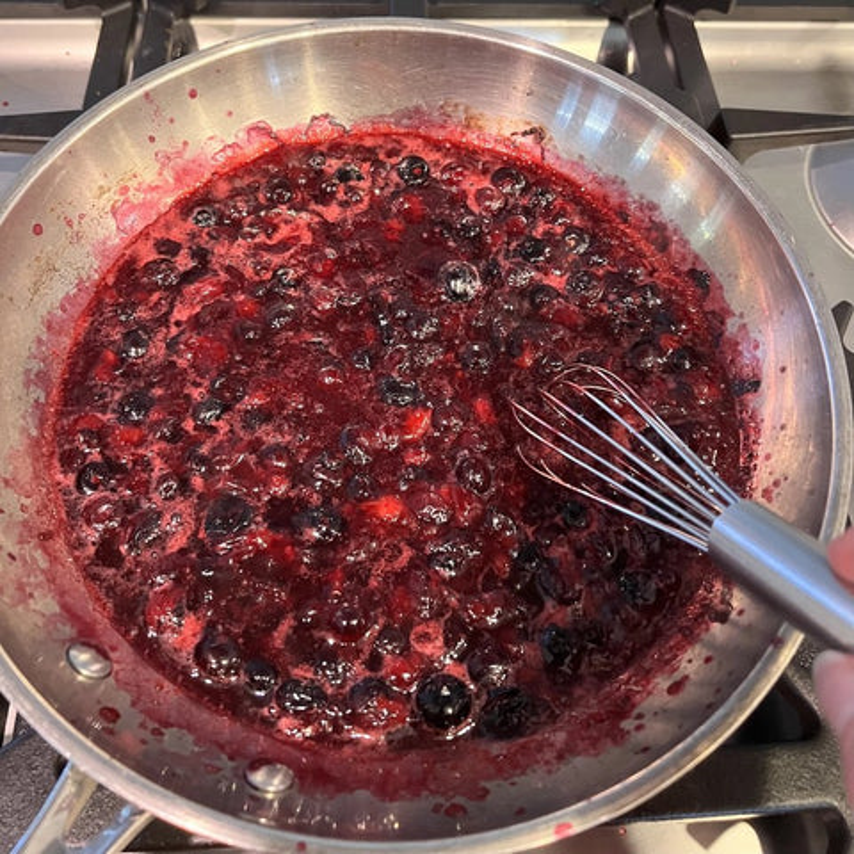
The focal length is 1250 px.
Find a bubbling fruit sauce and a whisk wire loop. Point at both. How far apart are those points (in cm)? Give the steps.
Bubbling fruit sauce: pixel (383, 445), depth ≈ 40.5 cm
Whisk wire loop: pixel (628, 468), depth ≈ 40.2 cm
Gap across the image ≈ 7.9 cm
Depth gap = 40.5 - 40.2 = 0.3 cm
Distance = sqrt(gap across the image^2 + depth gap^2) = sqrt(7.9^2 + 0.3^2) = 7.9 cm
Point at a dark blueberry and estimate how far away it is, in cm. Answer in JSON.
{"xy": [507, 714], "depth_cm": 36.6}
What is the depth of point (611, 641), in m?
0.38
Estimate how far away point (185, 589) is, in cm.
38.3
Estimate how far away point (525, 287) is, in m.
0.44
